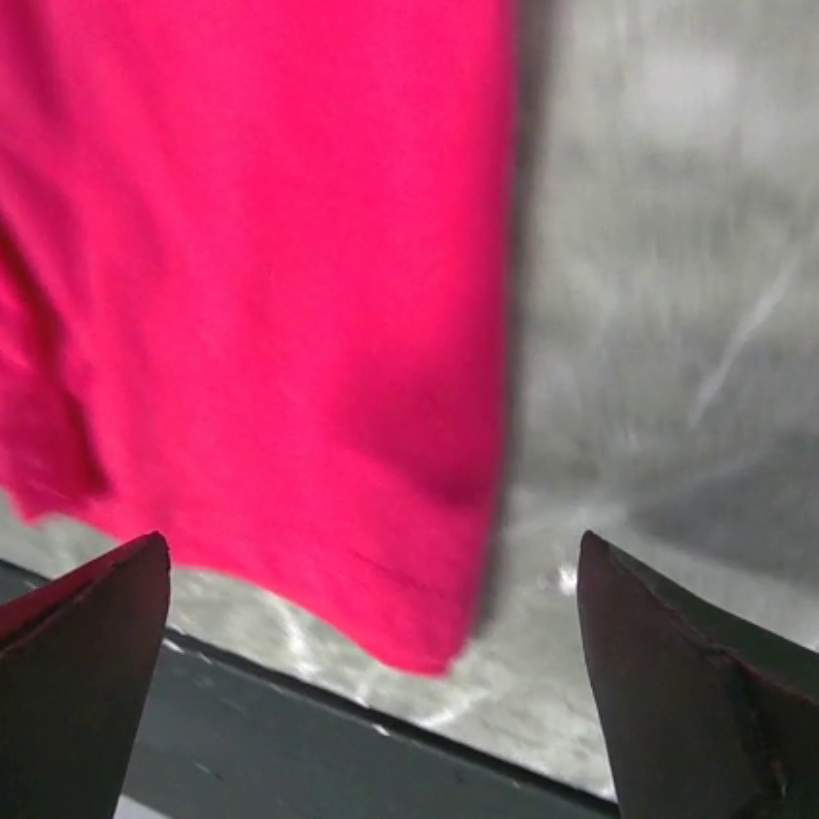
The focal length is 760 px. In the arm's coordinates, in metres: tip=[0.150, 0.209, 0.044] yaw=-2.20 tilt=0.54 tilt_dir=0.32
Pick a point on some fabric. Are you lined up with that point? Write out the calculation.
Fabric: pixel (146, 262)
Where the gripper would land: (426, 486)
Gap right in the picture ≈ -0.071 m
Gap up in the picture ≈ 0.041 m
Picture right, in the arm's axes = (cos(yaw), sin(yaw)) = (cos(-2.20), sin(-2.20)) = (-0.589, -0.808)
Picture up, in the arm's axes = (-sin(yaw), cos(yaw)) = (0.808, -0.589)
Move = gap right · picture right + gap up · picture up = -0.071 · (-0.589, -0.808) + 0.041 · (0.808, -0.589) = (0.075, 0.033) m
Goal = tip + move = (0.150, 0.209) + (0.075, 0.033) = (0.225, 0.242) m
Length of the move = √(0.075² + 0.033²) = 0.082 m
Lined up (within 0.02 m)? 0.082 ≥ 0.02, so no
